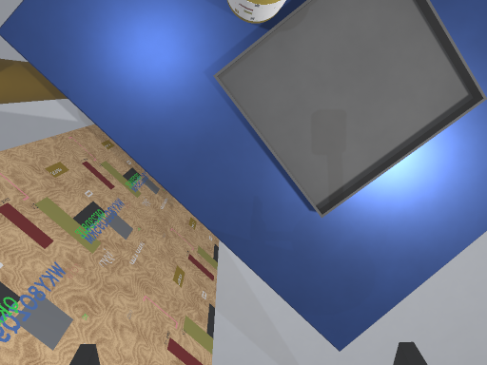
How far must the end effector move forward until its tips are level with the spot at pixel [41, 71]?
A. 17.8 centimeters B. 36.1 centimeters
B.
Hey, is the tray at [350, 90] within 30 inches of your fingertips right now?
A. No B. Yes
B.
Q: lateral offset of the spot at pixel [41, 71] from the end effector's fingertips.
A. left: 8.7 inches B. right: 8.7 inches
A.
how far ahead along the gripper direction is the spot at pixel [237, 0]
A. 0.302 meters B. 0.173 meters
A.
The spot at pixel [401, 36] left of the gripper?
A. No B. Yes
A.
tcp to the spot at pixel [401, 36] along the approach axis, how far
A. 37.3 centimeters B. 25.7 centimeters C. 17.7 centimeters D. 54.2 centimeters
A.
